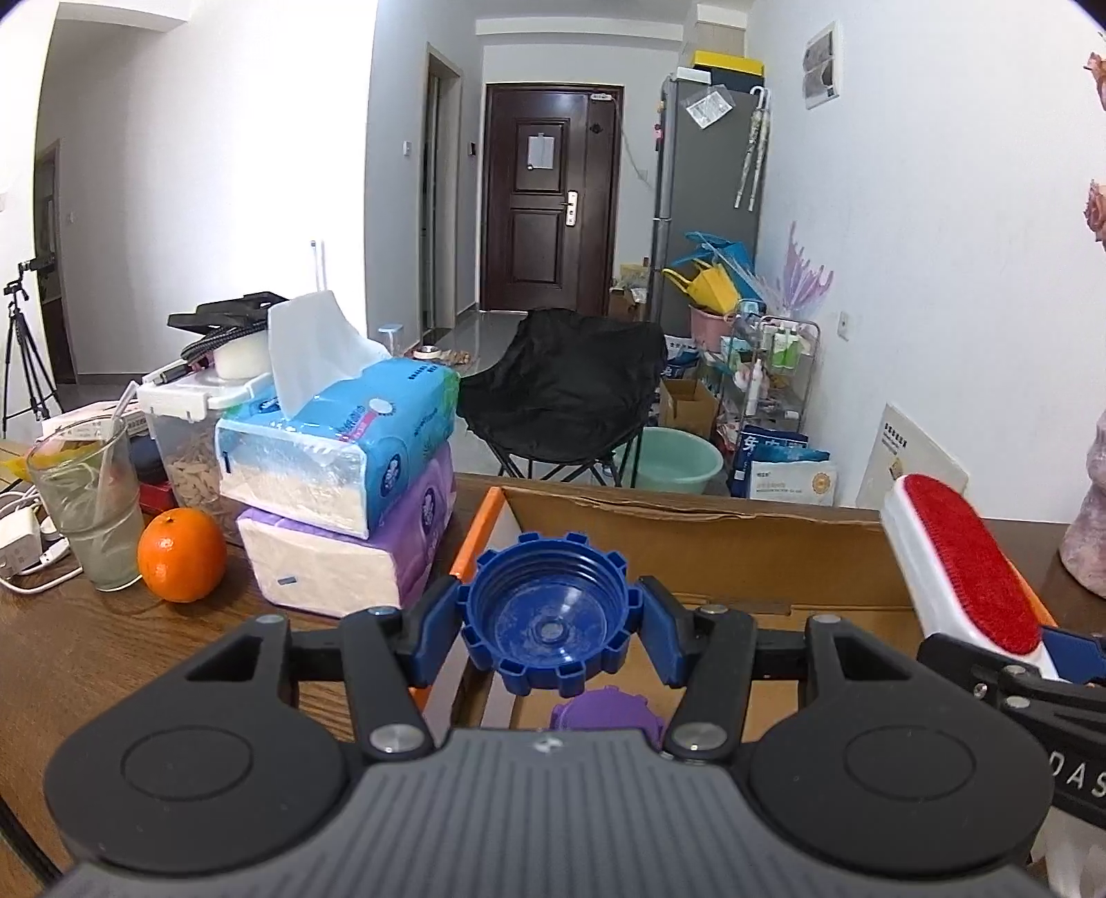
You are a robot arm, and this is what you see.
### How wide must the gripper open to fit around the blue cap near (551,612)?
4.7 centimeters

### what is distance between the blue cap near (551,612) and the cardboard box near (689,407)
195.4 centimeters

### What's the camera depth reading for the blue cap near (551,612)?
14.2 centimeters

